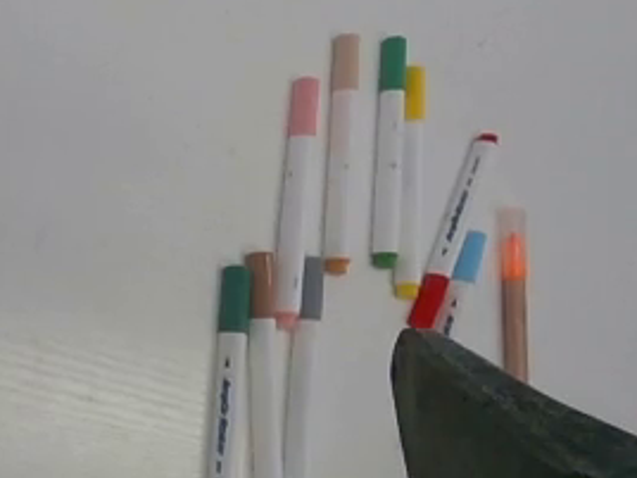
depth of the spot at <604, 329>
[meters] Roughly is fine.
Its depth is about 0.57 meters.
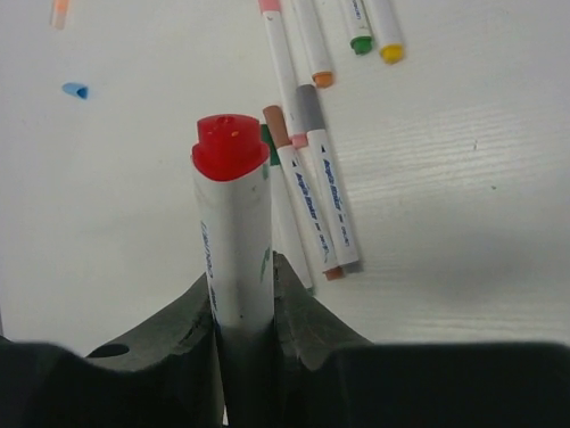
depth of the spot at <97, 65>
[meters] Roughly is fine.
Its depth is about 0.43 meters.
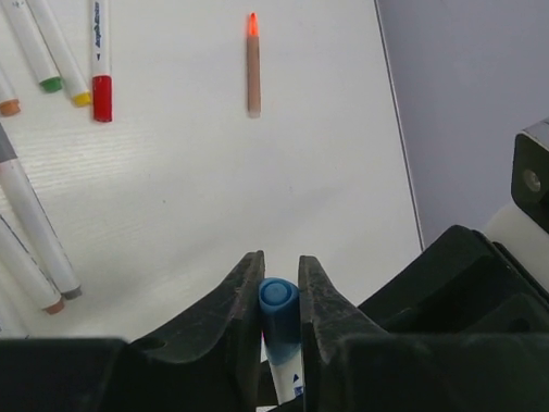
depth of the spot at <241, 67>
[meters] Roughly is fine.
Its depth is about 0.41 meters.
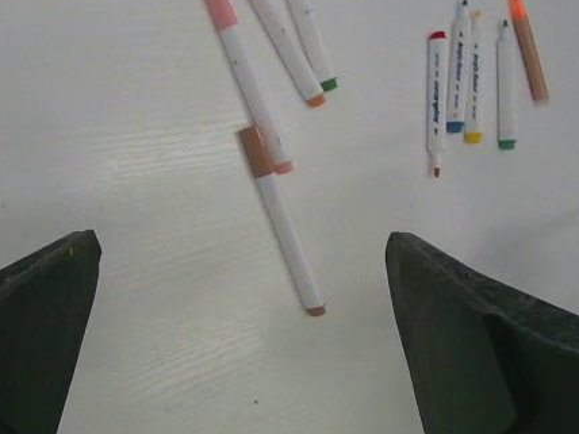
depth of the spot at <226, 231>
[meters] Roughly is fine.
Its depth is about 0.30 meters.
